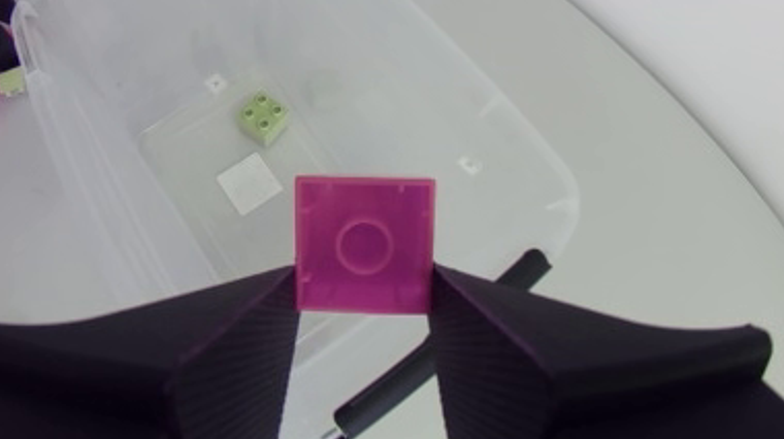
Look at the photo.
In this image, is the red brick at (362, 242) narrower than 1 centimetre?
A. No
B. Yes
A. No
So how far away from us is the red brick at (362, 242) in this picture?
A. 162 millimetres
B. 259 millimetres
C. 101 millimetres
C. 101 millimetres
